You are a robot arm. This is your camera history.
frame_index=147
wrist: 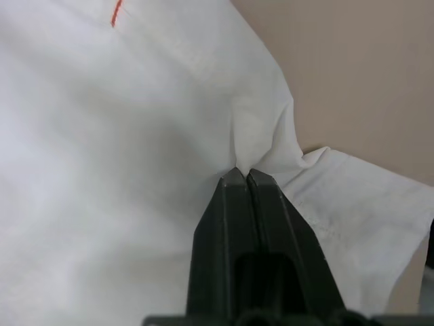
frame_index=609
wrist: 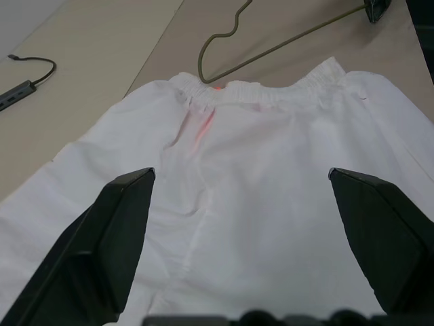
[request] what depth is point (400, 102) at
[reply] 26.1 cm
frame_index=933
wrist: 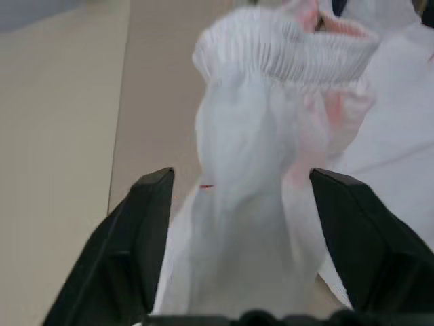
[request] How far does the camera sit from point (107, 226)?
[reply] 6.7 cm
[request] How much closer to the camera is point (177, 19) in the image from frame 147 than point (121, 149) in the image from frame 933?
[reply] 26.5 cm
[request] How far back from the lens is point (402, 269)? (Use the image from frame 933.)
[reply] 6.2 cm
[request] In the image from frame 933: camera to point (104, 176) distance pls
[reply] 32.3 cm
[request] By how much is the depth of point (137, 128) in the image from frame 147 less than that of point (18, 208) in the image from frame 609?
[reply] 21.7 cm
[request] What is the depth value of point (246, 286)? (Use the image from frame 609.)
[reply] 20.4 cm
